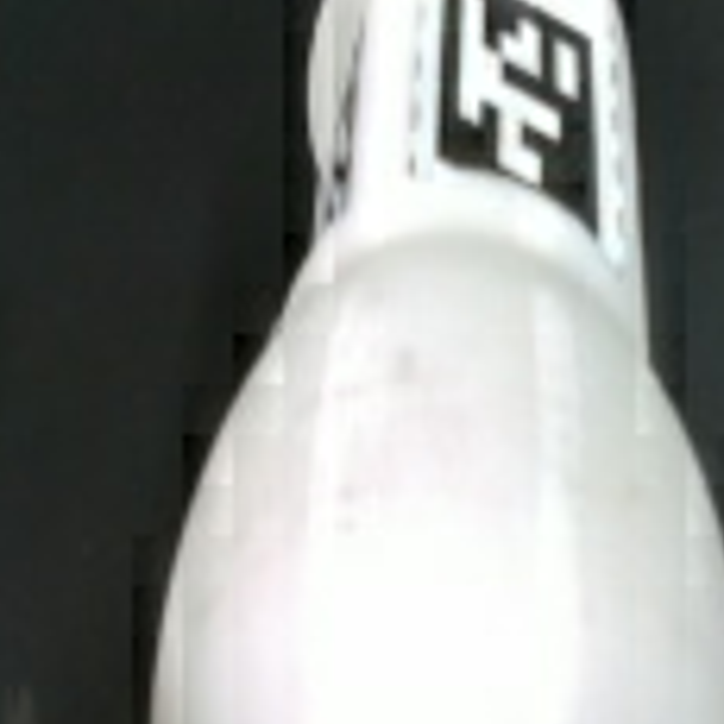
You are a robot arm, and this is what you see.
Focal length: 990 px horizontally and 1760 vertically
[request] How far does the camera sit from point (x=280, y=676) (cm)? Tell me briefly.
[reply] The camera is 8.1 cm from point (x=280, y=676).
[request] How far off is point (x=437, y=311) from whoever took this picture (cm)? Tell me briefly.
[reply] I'd say 8.8 cm.
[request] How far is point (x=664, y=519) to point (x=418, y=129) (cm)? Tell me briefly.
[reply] Somewhere around 3.6 cm.
